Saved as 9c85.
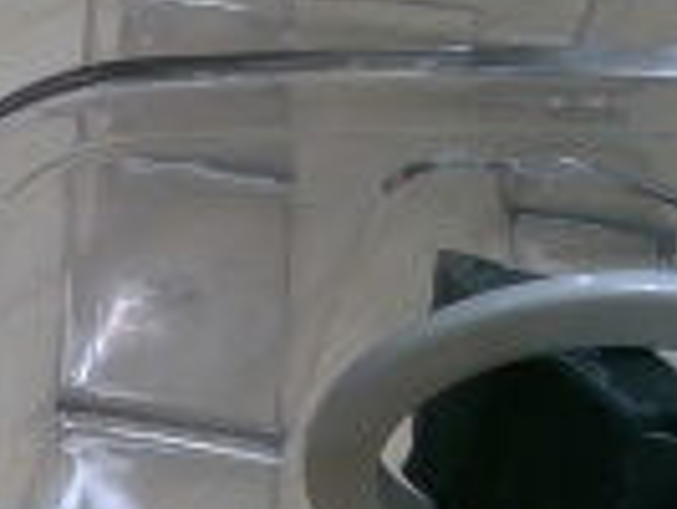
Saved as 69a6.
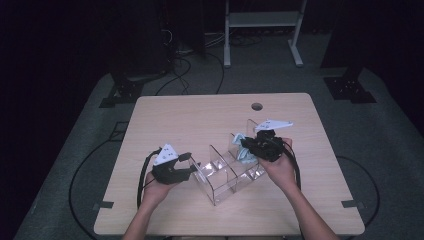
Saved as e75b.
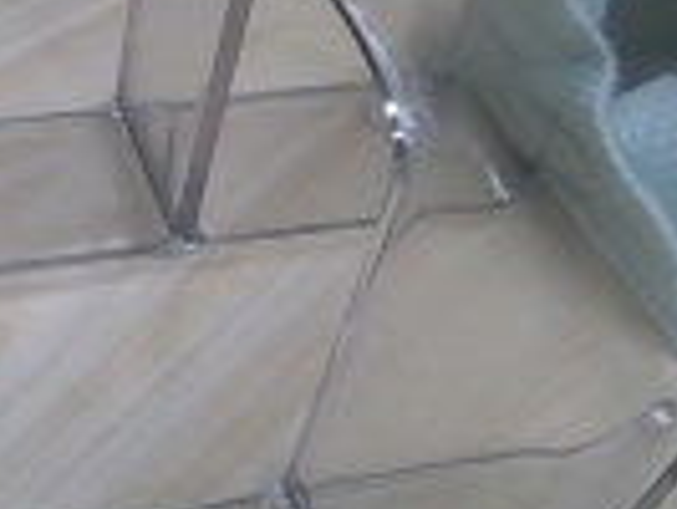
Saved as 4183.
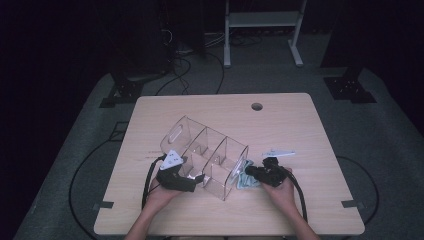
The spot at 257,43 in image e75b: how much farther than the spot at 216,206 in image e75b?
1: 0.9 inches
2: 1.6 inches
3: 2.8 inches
2
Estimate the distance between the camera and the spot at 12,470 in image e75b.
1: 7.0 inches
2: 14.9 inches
1
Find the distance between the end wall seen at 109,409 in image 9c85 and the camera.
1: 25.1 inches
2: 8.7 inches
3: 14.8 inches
2
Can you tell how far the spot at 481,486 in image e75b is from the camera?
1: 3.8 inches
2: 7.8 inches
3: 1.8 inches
2
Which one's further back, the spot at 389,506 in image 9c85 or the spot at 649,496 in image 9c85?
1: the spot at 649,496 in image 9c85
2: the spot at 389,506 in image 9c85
2
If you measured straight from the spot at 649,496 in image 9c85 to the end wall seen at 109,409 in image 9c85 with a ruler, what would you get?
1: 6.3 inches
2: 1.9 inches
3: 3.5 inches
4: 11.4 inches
1
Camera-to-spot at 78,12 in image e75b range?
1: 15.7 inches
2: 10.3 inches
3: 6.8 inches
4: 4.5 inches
2
